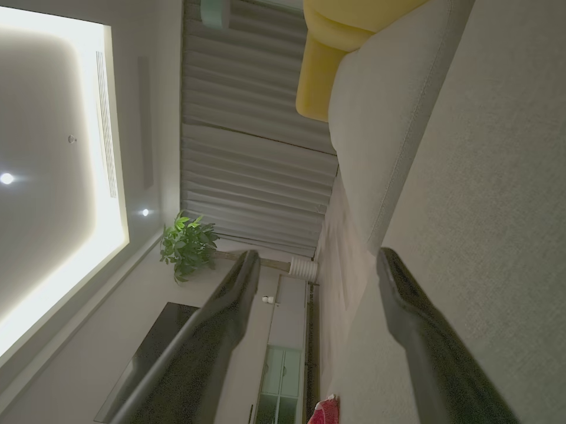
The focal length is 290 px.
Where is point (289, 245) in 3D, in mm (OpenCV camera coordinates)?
(108, 512, 4435)

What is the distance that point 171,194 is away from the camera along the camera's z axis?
14.013 ft

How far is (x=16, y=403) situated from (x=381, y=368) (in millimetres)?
3035

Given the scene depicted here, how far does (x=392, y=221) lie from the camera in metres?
0.430

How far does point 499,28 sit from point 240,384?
2886 mm

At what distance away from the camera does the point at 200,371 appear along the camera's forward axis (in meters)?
0.065

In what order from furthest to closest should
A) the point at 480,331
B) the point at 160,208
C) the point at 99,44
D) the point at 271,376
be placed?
the point at 160,208 → the point at 99,44 → the point at 271,376 → the point at 480,331

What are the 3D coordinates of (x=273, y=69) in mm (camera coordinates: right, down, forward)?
(-96, -1654, 3546)

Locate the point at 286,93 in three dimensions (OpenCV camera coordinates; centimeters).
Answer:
(5.6, -142.4, 363.1)

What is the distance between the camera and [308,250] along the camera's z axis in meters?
4.455

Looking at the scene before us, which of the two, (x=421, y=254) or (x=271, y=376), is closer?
(x=421, y=254)

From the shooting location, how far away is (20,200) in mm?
2325

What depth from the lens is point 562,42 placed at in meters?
0.164

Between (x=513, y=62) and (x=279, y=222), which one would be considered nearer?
(x=513, y=62)

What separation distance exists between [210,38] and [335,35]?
2389 mm

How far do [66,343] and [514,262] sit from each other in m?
3.404

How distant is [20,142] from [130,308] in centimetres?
175.1

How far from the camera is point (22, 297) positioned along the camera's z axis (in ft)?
8.105

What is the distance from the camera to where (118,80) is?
3.063 m

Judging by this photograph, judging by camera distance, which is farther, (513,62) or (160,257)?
(160,257)

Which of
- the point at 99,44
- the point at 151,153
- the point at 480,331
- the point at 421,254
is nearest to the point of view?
the point at 480,331

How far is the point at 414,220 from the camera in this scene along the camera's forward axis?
1.061ft

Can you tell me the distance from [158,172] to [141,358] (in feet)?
7.988
